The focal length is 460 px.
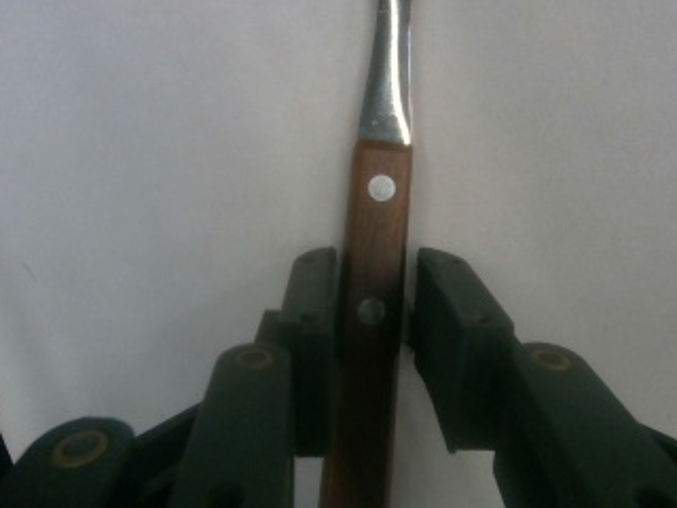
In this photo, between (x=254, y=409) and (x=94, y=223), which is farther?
(x=94, y=223)

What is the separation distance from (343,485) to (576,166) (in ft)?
0.29

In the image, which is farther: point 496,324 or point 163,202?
point 163,202

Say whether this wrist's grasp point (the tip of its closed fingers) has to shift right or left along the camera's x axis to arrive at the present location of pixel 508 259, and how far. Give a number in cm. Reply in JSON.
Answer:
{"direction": "right", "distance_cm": 3.3}

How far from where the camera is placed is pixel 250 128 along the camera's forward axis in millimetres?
110

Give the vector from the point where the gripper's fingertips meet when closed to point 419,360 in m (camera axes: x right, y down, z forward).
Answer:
(0.007, 0.014, -0.025)

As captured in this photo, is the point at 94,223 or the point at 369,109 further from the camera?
the point at 94,223

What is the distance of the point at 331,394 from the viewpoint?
0.231ft

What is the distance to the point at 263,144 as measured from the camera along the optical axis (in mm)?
110

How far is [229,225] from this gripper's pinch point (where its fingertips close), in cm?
3.7

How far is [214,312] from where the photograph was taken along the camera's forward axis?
11.1 centimetres

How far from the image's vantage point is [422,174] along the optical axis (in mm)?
110

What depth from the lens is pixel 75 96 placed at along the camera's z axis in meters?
0.11

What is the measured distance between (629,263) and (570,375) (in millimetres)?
62

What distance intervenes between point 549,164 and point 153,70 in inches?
3.85

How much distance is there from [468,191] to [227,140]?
0.06 m

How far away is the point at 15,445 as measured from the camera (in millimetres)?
113

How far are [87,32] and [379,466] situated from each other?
0.388 feet

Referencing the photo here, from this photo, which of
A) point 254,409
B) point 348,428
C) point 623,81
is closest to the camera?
point 254,409

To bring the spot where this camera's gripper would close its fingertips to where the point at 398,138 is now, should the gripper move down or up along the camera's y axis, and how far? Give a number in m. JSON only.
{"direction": "up", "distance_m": 0.029}

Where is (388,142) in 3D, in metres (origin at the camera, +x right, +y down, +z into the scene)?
(0.009, -0.021, 0.087)

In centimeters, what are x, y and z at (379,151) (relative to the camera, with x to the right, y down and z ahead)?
(0.8, -1.9, 8.7)

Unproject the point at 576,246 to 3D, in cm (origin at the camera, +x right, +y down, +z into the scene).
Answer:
(5.7, -0.2, 11.0)

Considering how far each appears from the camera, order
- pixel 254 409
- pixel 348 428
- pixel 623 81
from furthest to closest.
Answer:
pixel 623 81 → pixel 348 428 → pixel 254 409

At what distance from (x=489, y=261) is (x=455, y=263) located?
2.6cm

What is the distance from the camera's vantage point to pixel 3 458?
0.370ft

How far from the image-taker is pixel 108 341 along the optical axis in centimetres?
11.2
